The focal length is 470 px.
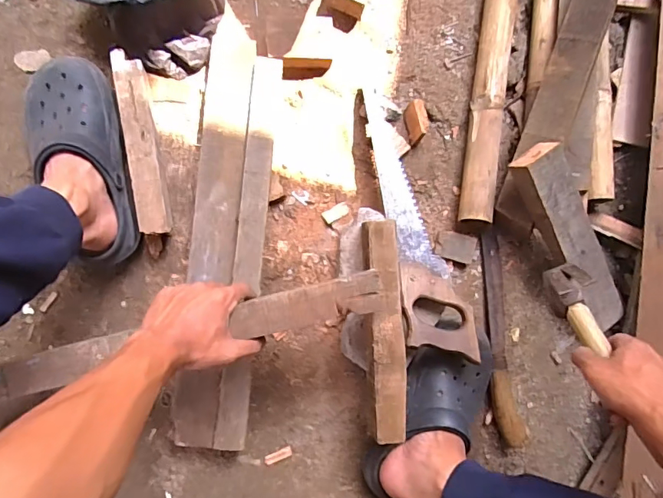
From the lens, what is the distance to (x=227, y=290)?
0.509 metres

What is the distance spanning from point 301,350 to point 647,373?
42.4cm

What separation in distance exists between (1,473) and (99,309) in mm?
475

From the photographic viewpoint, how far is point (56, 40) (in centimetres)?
66.9

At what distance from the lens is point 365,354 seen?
2.070 ft

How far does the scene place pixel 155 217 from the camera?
24.30 inches

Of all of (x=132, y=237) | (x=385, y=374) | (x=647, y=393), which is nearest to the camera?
(x=647, y=393)

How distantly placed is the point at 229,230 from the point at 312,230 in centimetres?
12.8

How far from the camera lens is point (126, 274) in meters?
0.675

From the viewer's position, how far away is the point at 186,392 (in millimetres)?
626

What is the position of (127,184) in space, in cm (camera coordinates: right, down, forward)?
(-27.2, -8.6, 63.2)

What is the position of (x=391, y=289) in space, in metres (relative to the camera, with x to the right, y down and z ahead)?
(0.074, 0.050, 0.584)

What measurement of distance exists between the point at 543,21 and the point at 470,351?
0.534 m

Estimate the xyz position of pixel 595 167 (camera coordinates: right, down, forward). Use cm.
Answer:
(39.7, -12.2, 71.3)

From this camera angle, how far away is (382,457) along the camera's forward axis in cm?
64.6

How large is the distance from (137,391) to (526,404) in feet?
1.980

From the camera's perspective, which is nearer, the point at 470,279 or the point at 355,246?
the point at 355,246

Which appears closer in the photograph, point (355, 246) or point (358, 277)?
point (358, 277)

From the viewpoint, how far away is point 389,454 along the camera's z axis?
2.094 feet

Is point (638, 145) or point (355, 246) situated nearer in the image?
point (355, 246)

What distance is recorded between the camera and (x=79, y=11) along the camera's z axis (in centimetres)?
66.1

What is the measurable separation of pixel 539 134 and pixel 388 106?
0.225 m

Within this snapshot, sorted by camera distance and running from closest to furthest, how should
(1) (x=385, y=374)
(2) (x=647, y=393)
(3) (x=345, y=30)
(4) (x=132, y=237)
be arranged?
(2) (x=647, y=393), (1) (x=385, y=374), (4) (x=132, y=237), (3) (x=345, y=30)
